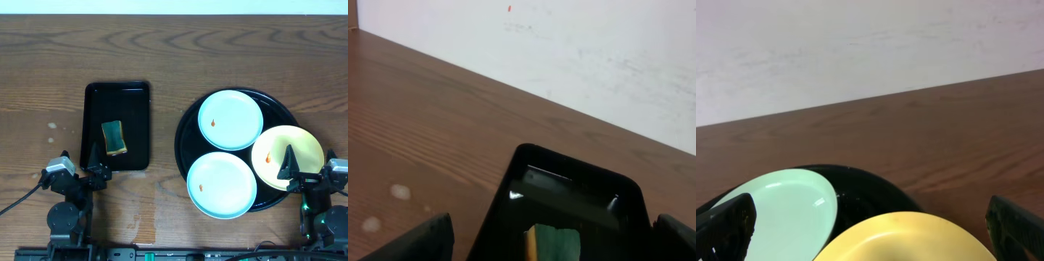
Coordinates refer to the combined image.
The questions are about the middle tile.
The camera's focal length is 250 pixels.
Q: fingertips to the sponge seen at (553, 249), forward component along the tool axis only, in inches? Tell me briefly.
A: The sponge seen at (553, 249): 3.9 inches.
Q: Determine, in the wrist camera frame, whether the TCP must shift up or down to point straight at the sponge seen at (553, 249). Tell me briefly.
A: Move the hand down.
